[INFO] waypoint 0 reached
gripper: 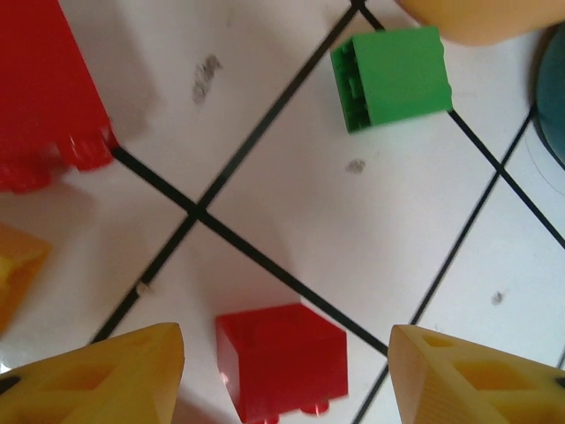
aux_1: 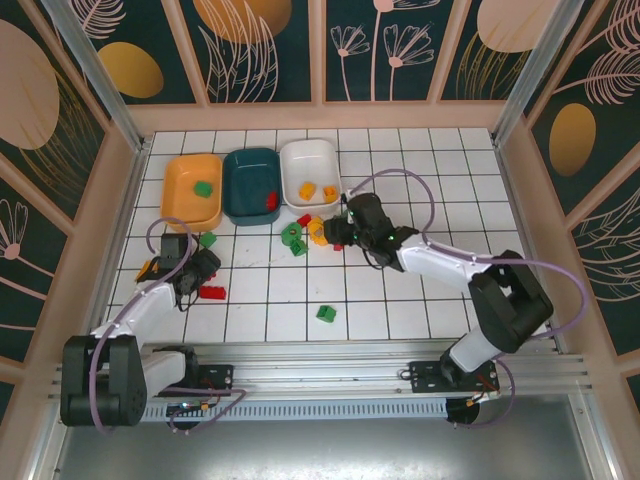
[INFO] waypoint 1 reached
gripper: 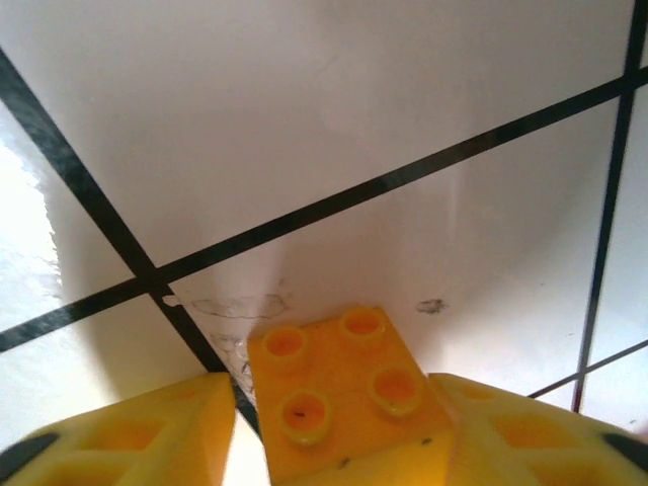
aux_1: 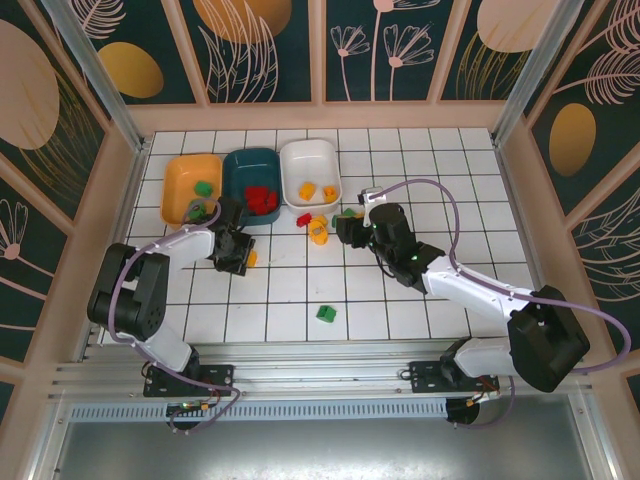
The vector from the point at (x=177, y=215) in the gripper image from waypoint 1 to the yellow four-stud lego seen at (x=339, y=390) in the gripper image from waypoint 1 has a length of 0.04 meters.
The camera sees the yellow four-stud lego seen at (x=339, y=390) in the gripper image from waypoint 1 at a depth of 0.08 meters.
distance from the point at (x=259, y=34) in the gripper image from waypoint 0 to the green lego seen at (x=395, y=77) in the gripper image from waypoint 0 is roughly 0.05 meters
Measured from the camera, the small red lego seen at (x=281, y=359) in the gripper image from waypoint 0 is 0.09 meters away.
